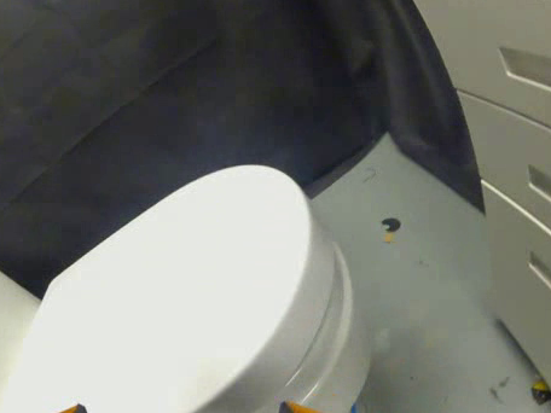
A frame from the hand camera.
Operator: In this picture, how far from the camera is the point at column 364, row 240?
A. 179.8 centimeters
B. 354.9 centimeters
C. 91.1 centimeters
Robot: C
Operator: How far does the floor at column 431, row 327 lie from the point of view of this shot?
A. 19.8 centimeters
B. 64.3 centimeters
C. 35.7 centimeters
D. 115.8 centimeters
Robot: B
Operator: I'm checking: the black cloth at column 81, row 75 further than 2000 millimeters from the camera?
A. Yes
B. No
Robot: B
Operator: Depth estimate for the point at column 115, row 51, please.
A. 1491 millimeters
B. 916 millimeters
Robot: B
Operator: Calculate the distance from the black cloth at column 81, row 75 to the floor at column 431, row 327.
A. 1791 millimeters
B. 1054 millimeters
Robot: B
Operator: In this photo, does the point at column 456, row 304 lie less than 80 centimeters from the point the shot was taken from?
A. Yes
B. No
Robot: A
